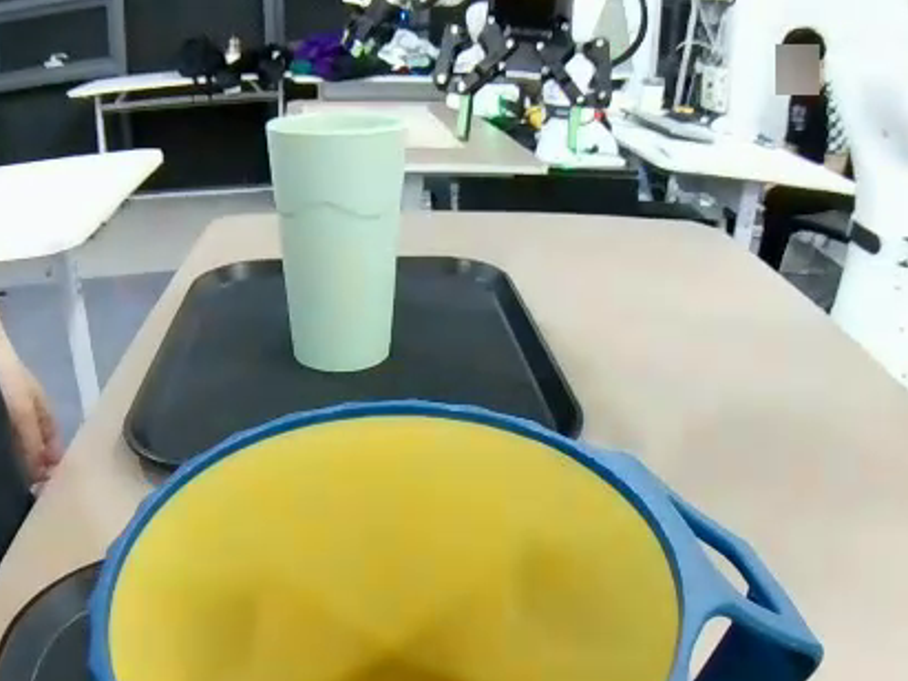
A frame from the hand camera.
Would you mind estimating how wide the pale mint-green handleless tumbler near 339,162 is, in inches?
2.8 in
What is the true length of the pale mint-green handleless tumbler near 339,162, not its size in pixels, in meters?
0.172 m
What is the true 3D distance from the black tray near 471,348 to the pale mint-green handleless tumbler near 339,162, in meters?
0.172 m
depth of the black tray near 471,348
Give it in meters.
0.559 m
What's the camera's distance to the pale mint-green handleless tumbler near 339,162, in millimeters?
443 mm
